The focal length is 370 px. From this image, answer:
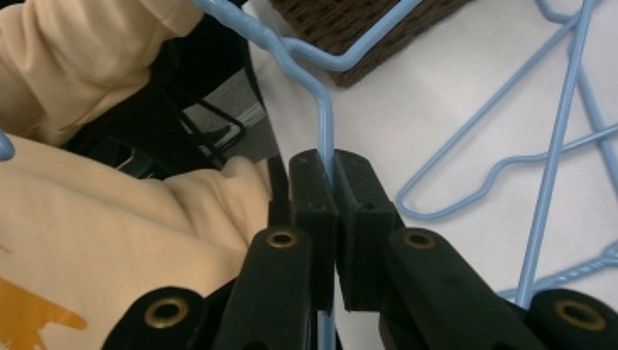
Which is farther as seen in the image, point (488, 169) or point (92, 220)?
point (92, 220)

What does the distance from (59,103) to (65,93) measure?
0.043ft

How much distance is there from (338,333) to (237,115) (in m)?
1.19

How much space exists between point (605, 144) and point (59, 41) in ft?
1.43

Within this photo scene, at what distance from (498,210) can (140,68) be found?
354 mm

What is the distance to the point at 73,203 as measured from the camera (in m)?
0.31

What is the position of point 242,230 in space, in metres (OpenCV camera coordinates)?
(-0.070, 0.058, 0.384)

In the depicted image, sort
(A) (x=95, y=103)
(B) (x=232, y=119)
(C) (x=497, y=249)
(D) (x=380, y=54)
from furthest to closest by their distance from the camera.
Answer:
(B) (x=232, y=119) > (A) (x=95, y=103) > (D) (x=380, y=54) > (C) (x=497, y=249)

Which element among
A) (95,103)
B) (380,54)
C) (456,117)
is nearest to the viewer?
(456,117)

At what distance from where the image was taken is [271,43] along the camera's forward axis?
0.12 metres

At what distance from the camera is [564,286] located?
0.661 feet

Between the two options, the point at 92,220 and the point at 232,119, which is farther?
the point at 232,119

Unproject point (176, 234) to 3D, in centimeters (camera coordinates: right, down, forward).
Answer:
(-12.2, 5.4, 33.3)

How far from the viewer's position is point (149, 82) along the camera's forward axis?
16.27 inches

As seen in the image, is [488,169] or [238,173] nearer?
[488,169]

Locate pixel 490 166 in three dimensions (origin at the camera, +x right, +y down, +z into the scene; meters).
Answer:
(0.119, -0.006, 0.247)

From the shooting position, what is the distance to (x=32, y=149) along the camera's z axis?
1.100 feet

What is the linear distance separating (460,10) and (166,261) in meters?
0.33

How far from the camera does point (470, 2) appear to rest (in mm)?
309

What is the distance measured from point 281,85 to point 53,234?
0.26m

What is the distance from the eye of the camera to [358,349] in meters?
0.24

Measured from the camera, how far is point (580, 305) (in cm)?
6.0

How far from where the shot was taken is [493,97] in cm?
26.3
